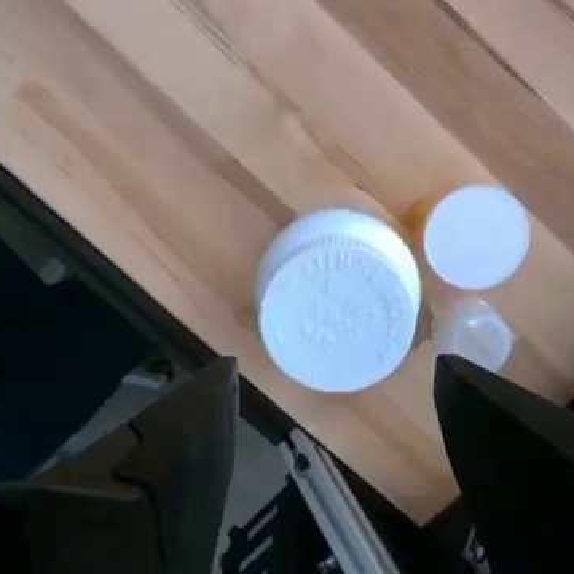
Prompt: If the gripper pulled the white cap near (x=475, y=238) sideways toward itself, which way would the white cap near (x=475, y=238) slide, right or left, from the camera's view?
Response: Left.

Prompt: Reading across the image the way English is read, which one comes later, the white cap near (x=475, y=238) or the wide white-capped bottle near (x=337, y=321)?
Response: The white cap.

